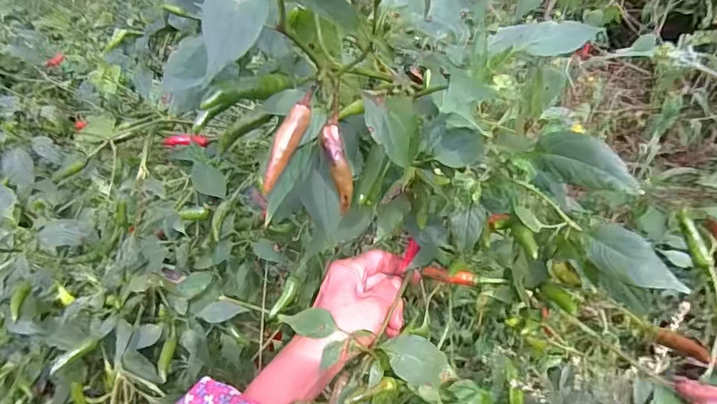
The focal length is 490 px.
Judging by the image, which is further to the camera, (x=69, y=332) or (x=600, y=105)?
(x=600, y=105)

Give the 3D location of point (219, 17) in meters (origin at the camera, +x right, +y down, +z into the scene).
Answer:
(-0.038, -0.051, 0.131)

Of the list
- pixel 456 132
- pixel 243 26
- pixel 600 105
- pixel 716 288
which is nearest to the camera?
pixel 243 26

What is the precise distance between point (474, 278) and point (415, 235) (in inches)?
2.40

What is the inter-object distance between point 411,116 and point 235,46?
0.097 metres

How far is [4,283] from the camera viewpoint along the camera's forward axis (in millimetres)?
350

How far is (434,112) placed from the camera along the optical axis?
0.304 meters

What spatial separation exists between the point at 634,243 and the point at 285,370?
22.4 cm

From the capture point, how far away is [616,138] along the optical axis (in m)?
0.943

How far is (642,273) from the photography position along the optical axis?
28.1cm

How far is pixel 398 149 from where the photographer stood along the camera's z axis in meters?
0.204

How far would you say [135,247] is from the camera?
0.393m

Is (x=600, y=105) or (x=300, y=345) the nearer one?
(x=300, y=345)

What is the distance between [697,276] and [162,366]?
39.2cm

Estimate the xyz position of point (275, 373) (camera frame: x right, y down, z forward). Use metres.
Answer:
(-0.057, 0.116, 0.332)

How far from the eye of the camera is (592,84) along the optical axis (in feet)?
3.124

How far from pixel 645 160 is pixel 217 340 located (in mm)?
789

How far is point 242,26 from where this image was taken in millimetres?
133

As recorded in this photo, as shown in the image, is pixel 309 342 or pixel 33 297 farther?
pixel 33 297

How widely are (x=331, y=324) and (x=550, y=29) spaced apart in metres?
0.235

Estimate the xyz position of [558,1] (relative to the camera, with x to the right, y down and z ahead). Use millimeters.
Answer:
(366, -373, 952)

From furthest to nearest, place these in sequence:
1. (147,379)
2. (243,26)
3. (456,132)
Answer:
(147,379), (456,132), (243,26)

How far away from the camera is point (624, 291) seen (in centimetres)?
31.8
